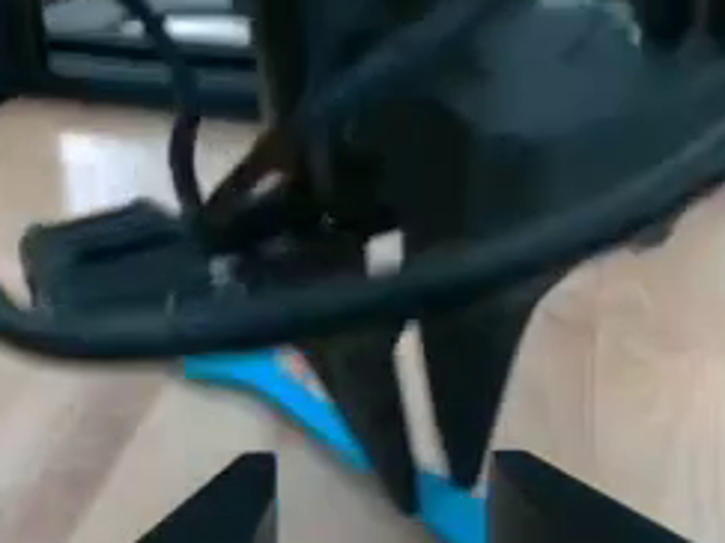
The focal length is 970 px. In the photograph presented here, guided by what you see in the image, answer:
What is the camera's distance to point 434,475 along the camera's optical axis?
0.281 metres

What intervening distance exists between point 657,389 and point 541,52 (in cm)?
18.4

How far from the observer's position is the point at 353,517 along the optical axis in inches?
10.77

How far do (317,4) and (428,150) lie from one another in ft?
0.134

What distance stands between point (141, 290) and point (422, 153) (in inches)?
2.41

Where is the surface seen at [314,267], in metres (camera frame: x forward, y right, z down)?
(0.215, -0.011, -0.001)

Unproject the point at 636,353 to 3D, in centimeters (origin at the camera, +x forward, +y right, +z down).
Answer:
(35.1, 9.7, 3.0)

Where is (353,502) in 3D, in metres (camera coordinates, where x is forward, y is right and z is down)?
(0.278, -0.003, 0.067)

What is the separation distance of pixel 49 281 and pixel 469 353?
4.50 inches

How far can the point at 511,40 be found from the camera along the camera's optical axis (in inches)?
7.32

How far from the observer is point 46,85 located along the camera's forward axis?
532 mm

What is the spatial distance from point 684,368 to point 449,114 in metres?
0.201

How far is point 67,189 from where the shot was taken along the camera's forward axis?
1.455ft

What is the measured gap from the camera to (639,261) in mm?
409

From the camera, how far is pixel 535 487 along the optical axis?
0.094 m

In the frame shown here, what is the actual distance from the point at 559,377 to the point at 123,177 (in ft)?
0.759

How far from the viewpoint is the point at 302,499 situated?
278 millimetres

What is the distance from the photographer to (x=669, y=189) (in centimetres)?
12.3
